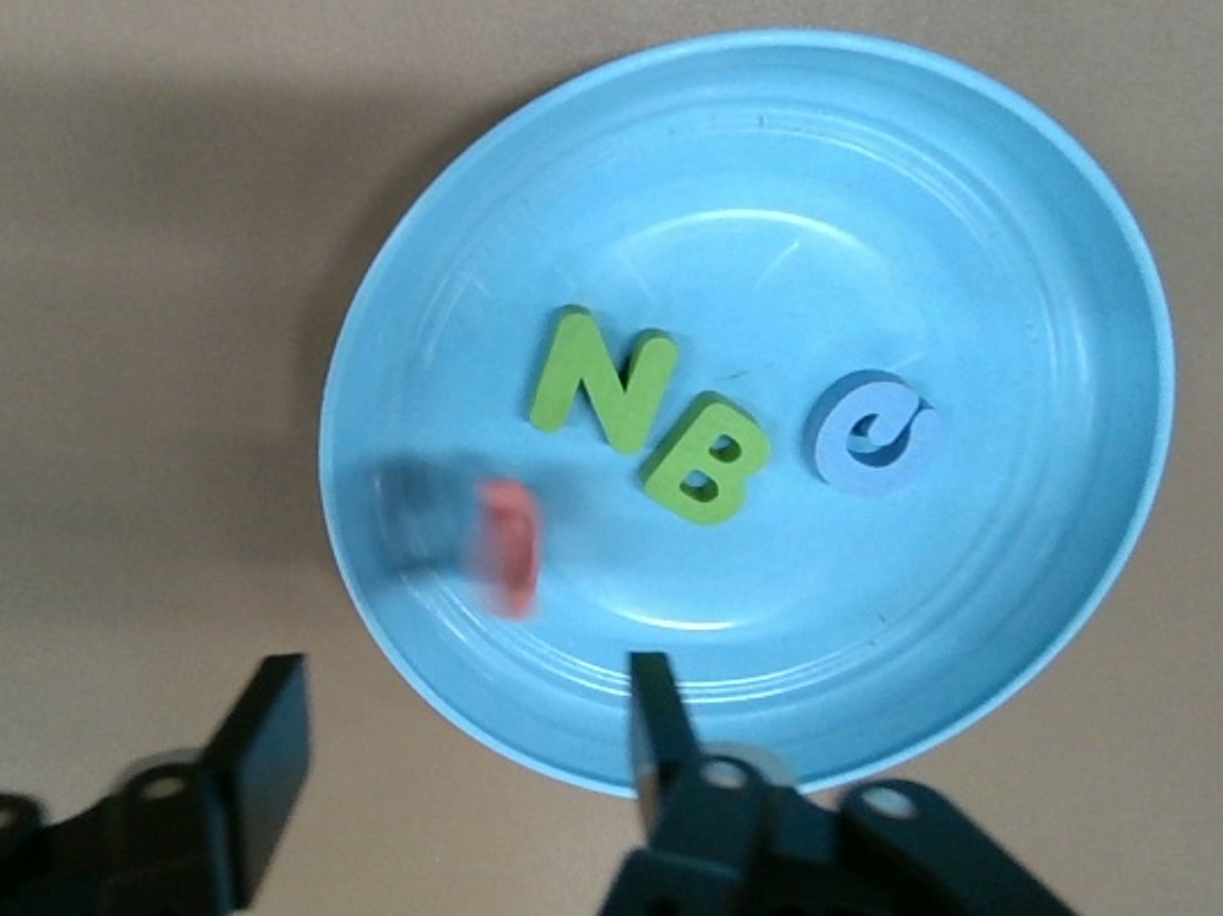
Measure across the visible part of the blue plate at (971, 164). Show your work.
Actual size ≈ 19.4 cm
Edges: (320, 417), (1173, 406)
Apparent size = sqrt((1173 - 320)^2 + (417 - 406)^2) = 853 px
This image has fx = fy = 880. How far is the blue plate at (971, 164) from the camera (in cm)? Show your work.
Distance from the camera = focal length * actual size / apparent size = 880 * 19.4 / 853 = 20.0 cm
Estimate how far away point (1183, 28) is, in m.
0.195
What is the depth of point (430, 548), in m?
0.224
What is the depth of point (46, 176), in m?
0.201
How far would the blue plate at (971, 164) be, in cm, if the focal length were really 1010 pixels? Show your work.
Distance from the camera = focal length * actual size / apparent size = 1010 * 19.4 / 853 = 23.0 cm
